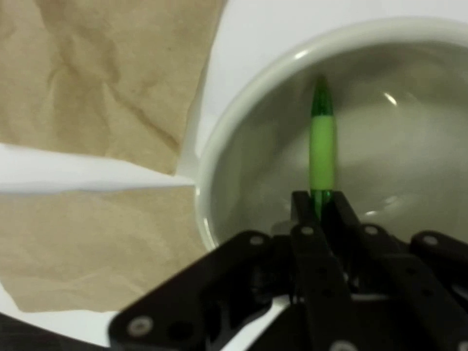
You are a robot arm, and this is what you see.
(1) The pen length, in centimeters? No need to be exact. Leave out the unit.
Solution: 6
